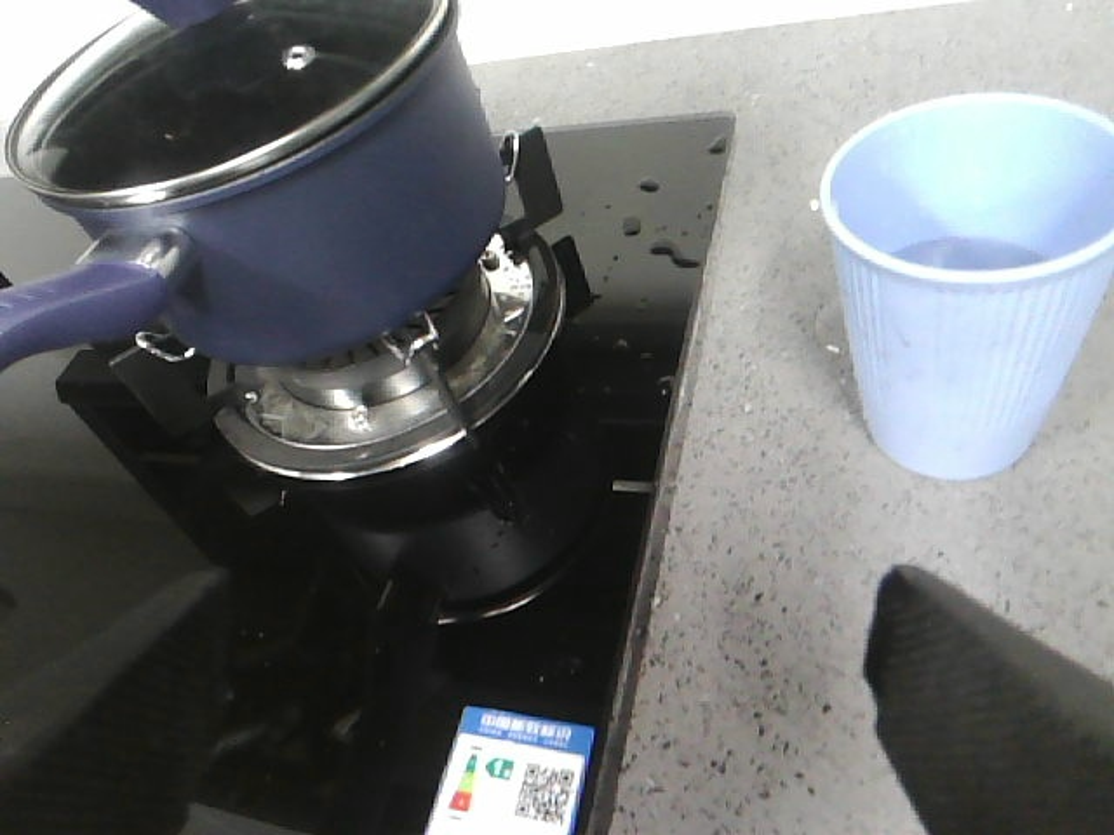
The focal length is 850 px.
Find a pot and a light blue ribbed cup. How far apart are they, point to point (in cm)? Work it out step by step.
Pot: at (281, 166), depth ≈ 26.5 cm
Light blue ribbed cup: at (968, 204), depth ≈ 28.2 cm
Gap in the image plane ≈ 22.0 cm
Depth gap = 28.2 - 26.5 = 1.7 cm
Straight-line distance = sqrt(gap in the image plane^2 + depth gap^2) = sqrt(22.0^2 + 1.7^2) = 22.1 cm
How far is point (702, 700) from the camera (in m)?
0.273
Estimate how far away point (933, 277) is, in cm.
22.2
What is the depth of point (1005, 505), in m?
0.291
